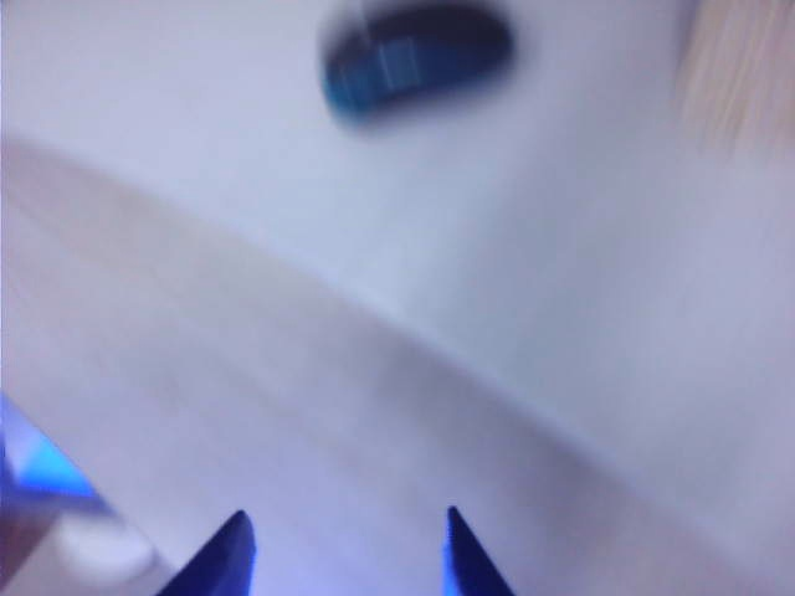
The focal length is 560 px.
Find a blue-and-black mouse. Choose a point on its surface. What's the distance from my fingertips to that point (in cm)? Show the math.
Where the fingertips would meet: pixel (352, 515), depth ≈ 9.6 cm
Blue-and-black mouse: pixel (417, 56), depth ≈ 25.3 cm
Forward = object depth - fingertip depth = 25.3 - 9.6 = 15.7 cm
Right of the fingertips ≈ 1.5 cm
Down from the fingertips ≈ -14.4 cm
Distance = √(forward² + right² + down²) = √(15.7² + 1.5² + (-14.4)²) = 21.4 cm
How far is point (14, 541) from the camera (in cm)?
119.7
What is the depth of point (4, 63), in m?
0.408
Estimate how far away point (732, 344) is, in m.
0.192
